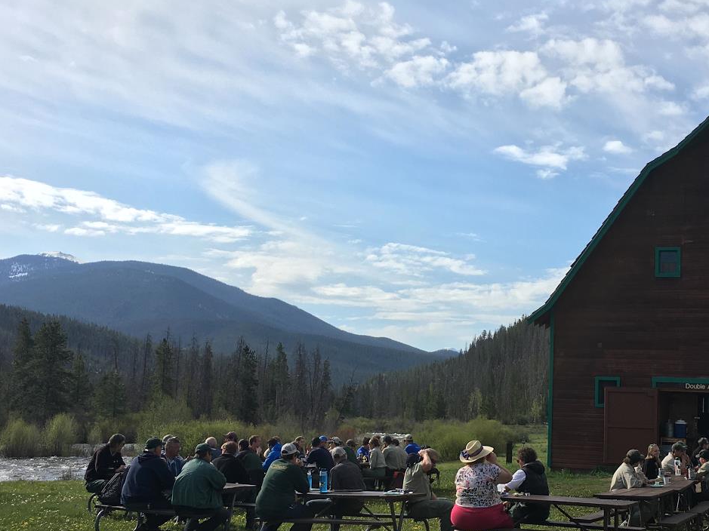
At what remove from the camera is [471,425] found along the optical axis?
130 ft

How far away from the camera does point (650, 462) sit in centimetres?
1537

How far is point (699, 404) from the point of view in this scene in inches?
1099

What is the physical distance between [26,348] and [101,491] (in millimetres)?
69235

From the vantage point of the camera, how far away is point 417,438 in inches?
1693

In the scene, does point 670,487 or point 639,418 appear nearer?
point 670,487

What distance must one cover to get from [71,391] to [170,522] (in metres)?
67.2

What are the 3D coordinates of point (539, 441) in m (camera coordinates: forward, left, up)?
(43.16, -10.09, -9.62)

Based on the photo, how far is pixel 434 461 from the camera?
1195 cm

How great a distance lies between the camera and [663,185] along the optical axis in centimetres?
2532

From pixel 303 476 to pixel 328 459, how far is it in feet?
17.1

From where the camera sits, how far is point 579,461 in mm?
25730

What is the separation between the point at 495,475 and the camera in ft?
33.3

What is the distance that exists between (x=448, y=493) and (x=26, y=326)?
69.6 metres

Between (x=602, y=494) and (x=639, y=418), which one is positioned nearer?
(x=602, y=494)

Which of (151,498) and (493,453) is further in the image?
(151,498)

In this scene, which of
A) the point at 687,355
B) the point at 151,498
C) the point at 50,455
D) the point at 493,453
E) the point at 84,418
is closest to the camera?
the point at 493,453

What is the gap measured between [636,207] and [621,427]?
23.4 feet

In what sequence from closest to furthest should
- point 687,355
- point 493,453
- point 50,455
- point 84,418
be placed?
point 493,453 → point 687,355 → point 50,455 → point 84,418

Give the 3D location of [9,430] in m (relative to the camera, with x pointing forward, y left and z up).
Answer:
(53.18, 21.60, -10.47)

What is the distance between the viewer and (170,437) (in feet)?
45.5

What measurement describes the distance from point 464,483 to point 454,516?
44cm

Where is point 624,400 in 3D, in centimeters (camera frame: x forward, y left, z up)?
(2473, -851, -427)
